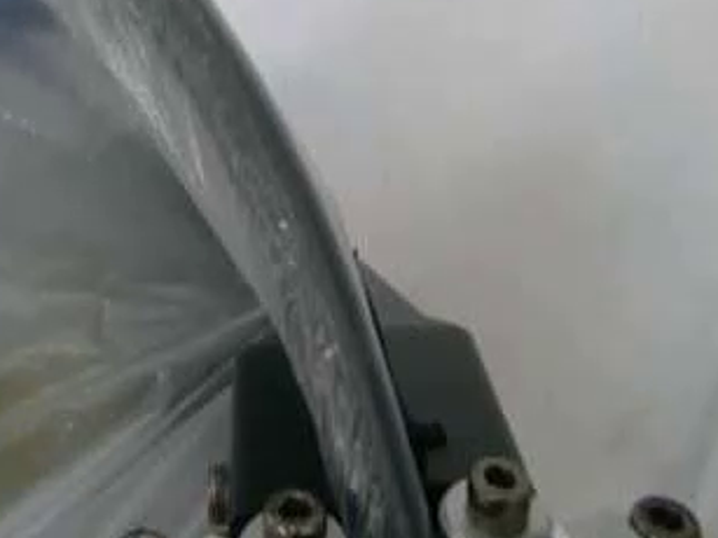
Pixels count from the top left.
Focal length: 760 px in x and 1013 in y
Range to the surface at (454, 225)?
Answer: Around 38.1cm.
